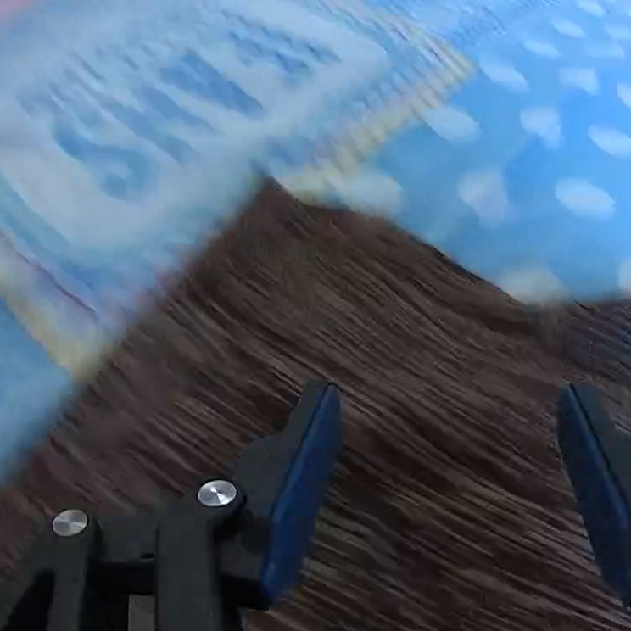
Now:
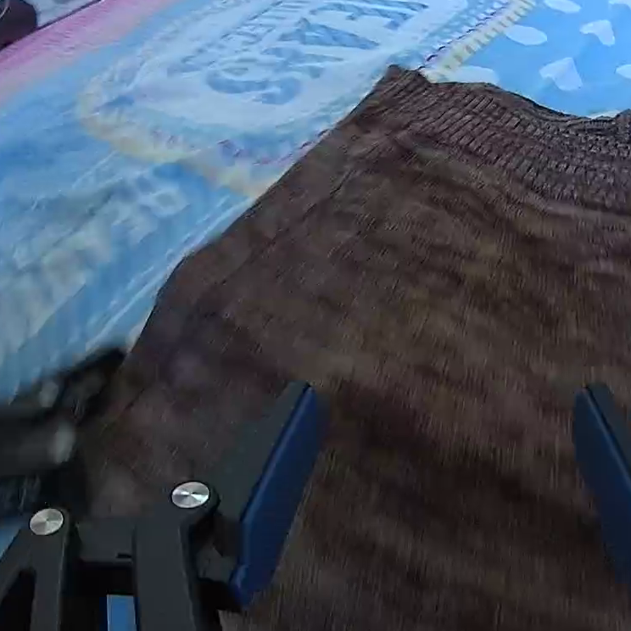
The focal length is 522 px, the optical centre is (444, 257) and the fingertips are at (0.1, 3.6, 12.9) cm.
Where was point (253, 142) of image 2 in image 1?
[81, 265]
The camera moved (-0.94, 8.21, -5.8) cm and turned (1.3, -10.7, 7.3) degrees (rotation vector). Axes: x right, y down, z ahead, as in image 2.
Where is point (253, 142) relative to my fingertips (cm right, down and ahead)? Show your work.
Same point in image 1: (81, 265)
Lens distortion: too large to triangulate
Depth ≈ 25.0 cm
Right of the camera ≈ -9.8 cm
Down from the camera ≈ -5.9 cm
From the fingertips = (right, down, depth) − fingertips = (-9.8, -5.9, 25.0) − (0.1, 3.6, 12.9) = (-9.9, -9.5, 12.1) cm
Between the fingers? no
